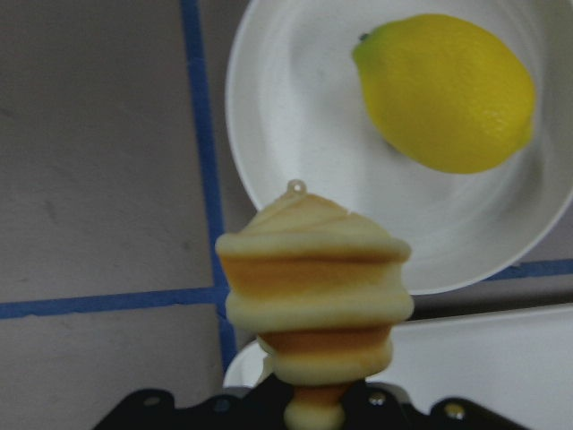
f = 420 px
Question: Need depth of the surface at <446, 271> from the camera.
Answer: 24.0 cm.

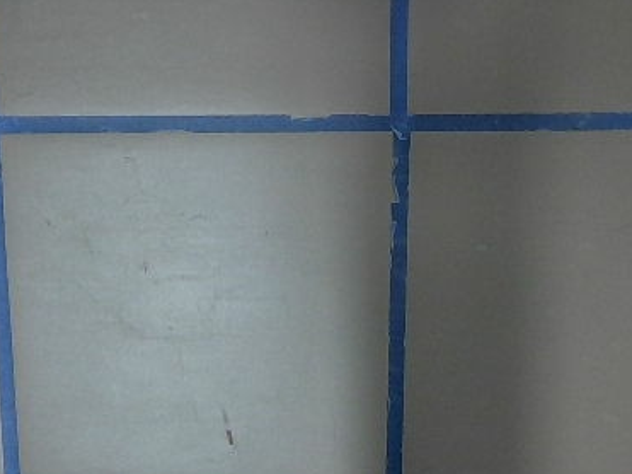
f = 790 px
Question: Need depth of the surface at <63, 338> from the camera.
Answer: 48.2 cm.

